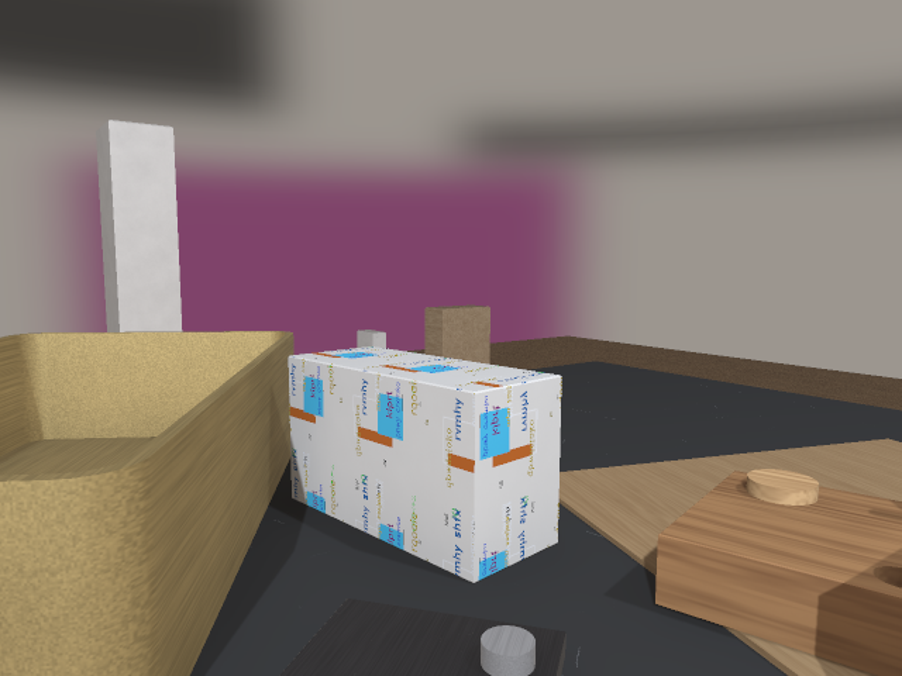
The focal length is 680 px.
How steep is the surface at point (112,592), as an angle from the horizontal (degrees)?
90 deg
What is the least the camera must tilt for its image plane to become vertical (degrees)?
7 deg
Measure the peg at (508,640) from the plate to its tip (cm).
0.8 cm
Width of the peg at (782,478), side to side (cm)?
3.2 cm
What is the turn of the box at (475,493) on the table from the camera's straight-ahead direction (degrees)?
45 deg
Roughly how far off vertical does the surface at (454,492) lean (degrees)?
0 deg
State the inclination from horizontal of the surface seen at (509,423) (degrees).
90 deg
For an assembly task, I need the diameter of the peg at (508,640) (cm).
1.9 cm
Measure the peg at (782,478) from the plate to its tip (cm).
0.8 cm
